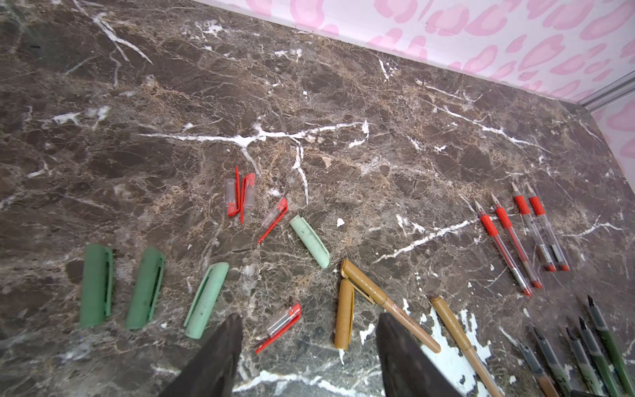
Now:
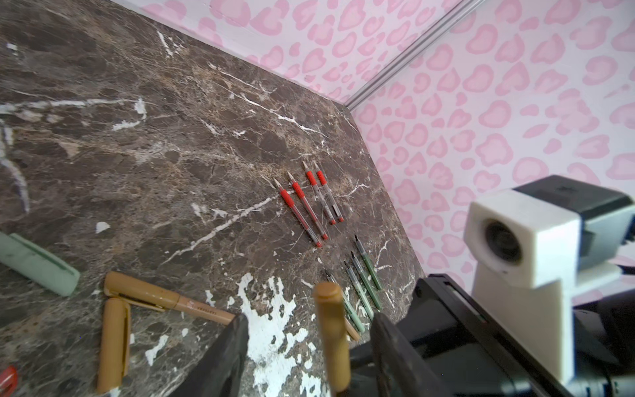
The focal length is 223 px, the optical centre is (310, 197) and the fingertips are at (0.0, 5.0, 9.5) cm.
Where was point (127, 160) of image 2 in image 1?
[356, 171]
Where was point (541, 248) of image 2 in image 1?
out of view
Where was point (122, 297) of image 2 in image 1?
[350, 280]
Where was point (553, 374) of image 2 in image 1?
out of view
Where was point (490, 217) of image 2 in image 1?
out of view
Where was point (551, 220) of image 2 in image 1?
out of view
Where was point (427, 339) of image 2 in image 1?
out of view
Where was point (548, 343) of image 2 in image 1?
out of view
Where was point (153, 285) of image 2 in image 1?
[369, 279]
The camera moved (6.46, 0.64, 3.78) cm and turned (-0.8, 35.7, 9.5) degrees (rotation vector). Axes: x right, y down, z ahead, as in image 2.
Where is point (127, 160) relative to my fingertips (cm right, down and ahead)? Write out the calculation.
Same point in image 1: (356, 171)
Lens distortion: small
Corrected for the turn = (356, 171) rotated by (0.8, -35.7, -9.5) degrees = (205, 170)
Shift in x = 205 - 127 = 78 px
Pixels from centre = 205 - 310 = -105 px
Depth = (focal length × move right - pixels from centre × move ahead) / shift = (223 × 6.46 - (-105) × 3.78) / 78 = (1440.58 - (-396.9)) / 78 = 1837.48 / 78 = 23.6 cm
Right of the camera = (x - centre x) × depth / focal length = (127 - 310) × 23.6 / 223 = -19.4 cm
Down from the camera = (y - centre y) × depth / focal length = (160 - 197) × 23.6 / 223 = -3.9 cm
Offset = (right, down, depth) - fingertips = (-19.4, -3.9, 23.6) - (0.0, 5.0, 9.5) = (-19.4, -8.9, 14.1) cm
Is that point where the fingertips would close? no
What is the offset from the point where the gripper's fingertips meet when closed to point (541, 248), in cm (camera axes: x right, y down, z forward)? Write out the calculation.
Same point in image 1: out of view, so can't triangulate
Estimated depth ≈ 8.4 cm
Right of the camera = (x - centre x) × depth / focal length = (541 - 310) × 8.4 / 223 = 8.7 cm
Down from the camera = (y - centre y) × depth / focal length = (248 - 197) × 8.4 / 223 = 1.9 cm
Offset = (right, down, depth) - fingertips = (8.7, 1.9, 8.4) - (0.0, 5.0, 9.5) = (8.7, -3.1, -1.1) cm
Is that point where the fingertips would close? no
